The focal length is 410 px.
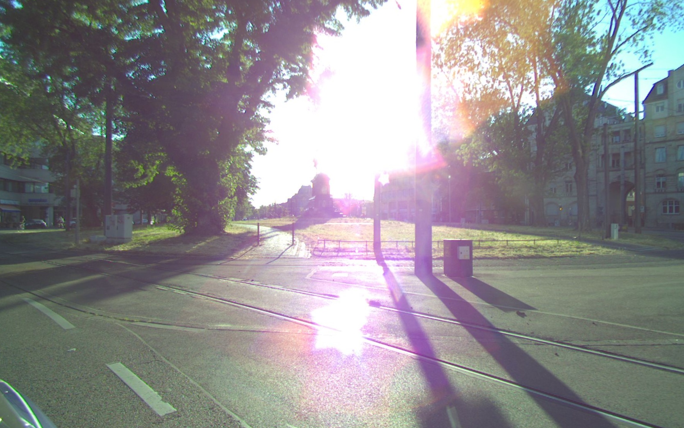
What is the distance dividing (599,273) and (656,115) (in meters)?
71.8

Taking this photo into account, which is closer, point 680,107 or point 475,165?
point 475,165

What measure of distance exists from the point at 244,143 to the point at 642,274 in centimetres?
1729

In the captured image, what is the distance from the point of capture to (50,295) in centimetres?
801

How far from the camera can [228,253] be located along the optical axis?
16.2m

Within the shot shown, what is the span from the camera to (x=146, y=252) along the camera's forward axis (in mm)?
16612

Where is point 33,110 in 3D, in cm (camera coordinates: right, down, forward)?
(-3045, -992, 4096)

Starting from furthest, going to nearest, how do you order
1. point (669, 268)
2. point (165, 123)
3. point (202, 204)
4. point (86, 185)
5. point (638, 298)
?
point (86, 185) → point (202, 204) → point (165, 123) → point (669, 268) → point (638, 298)

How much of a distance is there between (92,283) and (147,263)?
4439 millimetres

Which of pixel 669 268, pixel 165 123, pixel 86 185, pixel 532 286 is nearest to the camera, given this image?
pixel 532 286

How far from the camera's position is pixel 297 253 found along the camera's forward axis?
16.3 metres

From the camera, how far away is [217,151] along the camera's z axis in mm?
18935

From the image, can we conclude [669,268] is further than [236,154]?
No

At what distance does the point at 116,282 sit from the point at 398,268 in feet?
24.6

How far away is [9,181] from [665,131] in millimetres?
104240

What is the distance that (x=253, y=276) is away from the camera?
1047 cm

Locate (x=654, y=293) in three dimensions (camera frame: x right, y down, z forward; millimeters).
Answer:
(5724, 1409, 7306)

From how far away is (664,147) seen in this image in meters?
63.3

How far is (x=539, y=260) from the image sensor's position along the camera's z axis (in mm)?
14719

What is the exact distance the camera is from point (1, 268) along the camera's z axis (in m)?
12.7

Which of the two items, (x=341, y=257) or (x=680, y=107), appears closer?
(x=341, y=257)

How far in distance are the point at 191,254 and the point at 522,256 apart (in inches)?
501

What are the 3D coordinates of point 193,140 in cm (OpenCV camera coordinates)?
(-689, -329, 1902)
